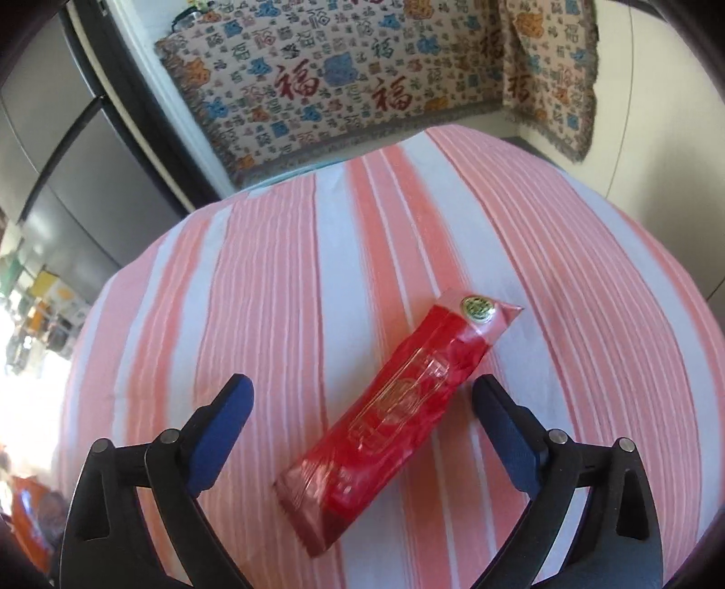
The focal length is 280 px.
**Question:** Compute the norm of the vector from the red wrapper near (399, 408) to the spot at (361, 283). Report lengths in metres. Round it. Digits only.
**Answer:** 0.07

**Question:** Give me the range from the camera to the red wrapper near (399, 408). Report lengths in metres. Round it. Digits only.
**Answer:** 0.08

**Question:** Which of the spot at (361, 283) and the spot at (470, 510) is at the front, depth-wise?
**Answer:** spot at (470, 510)

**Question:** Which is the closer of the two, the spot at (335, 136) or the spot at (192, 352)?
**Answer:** spot at (192, 352)

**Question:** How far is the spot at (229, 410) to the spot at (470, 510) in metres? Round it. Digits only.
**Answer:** 0.09

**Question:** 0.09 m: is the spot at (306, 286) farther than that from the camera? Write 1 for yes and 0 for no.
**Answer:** 1

